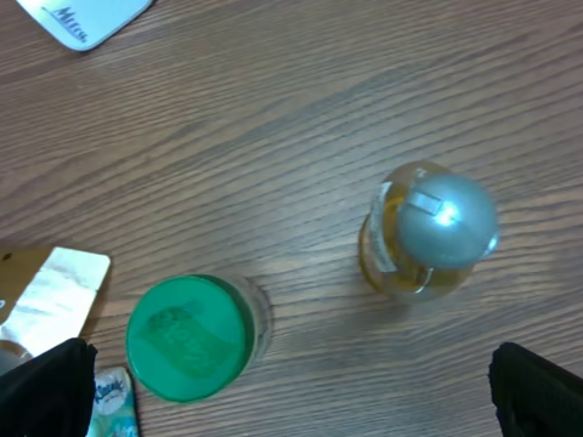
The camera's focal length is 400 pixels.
Out of the green lid at (191, 327) and the tan packet at (34, 284), the one positioned closer to the gripper's fingertips is the green lid.
the green lid at (191, 327) is the destination; in depth from the camera, the translucent yellow bottle at (429, 232) goes farther
If the translucent yellow bottle at (429, 232) were picked up and set down at the tan packet at (34, 284), it would have traveled across the image to the left.
For the translucent yellow bottle at (429, 232) versus the green lid at (191, 327) in the camera frame, the vertical direction is up.
